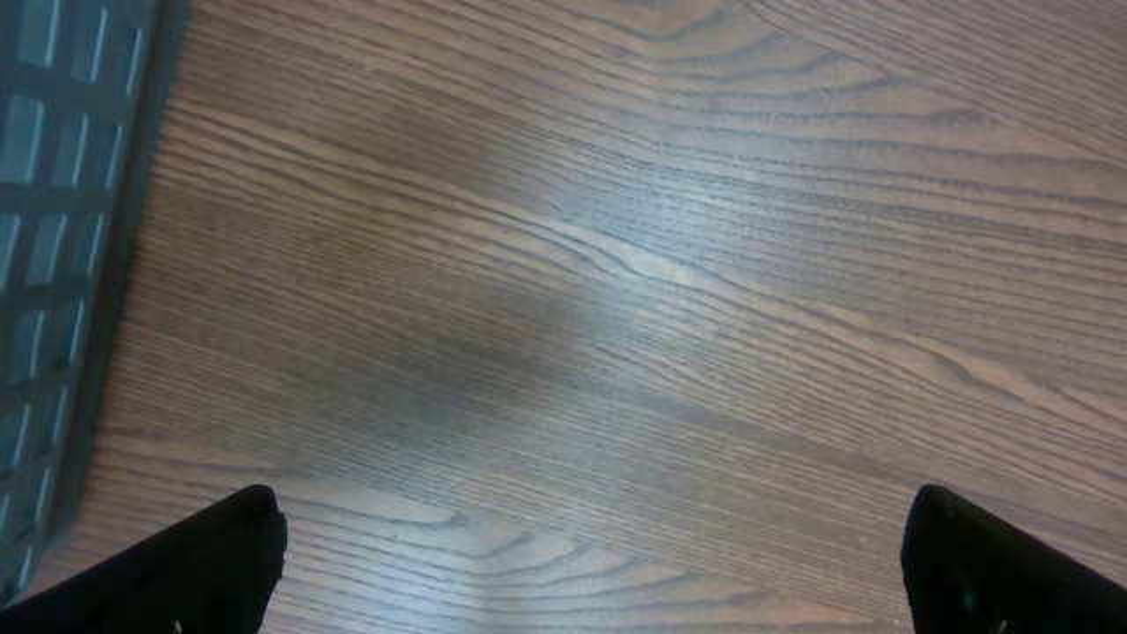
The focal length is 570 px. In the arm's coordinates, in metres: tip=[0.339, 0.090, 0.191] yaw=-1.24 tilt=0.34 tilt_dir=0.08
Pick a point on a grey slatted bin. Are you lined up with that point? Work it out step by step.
Grey slatted bin: pixel (88, 50)
Spot straight below the gripper: (530, 336)
Error right in the image ≈ -0.149 m
Error up in the image ≈ 0.110 m
Image right, in the arm's axes = (cos(yaw), sin(yaw)) = (cos(-1.24), sin(-1.24)) = (0.325, -0.946)
Image up, in the arm's axes = (-sin(yaw), cos(yaw)) = (0.946, 0.325)
Move = error right × image right + error up × image up = -0.149 × (0.325, -0.946) + 0.110 × (0.946, 0.325) = (0.056, 0.177) m
New position = tip + move = (0.339, 0.090) + (0.056, 0.177) = (0.395, 0.267) m
Length of the move = √(0.056² + 0.177²) = 0.186 m
Lined up (within 0.02 m)? 0.186 ≥ 0.02, so no
